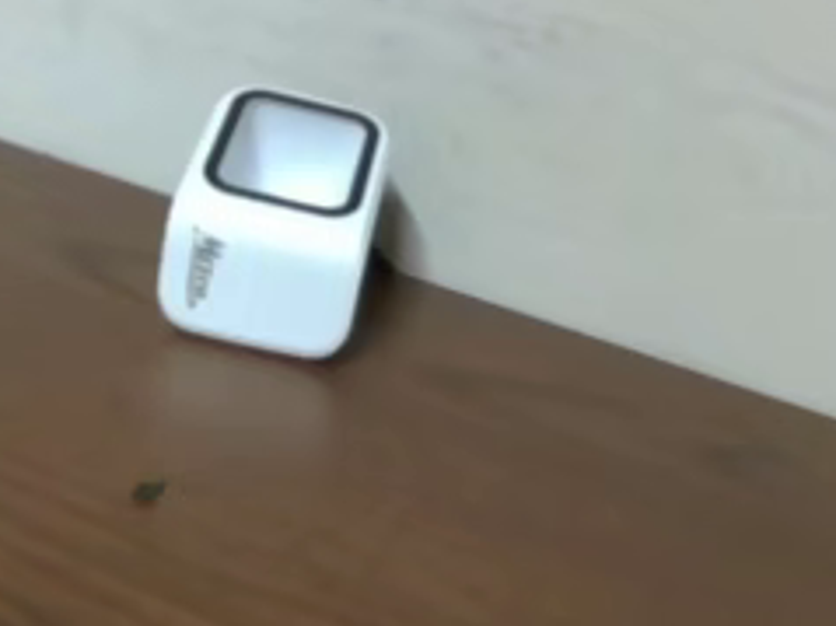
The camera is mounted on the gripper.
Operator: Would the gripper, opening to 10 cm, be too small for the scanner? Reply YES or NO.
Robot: NO
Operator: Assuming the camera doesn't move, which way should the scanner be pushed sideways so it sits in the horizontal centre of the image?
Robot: right
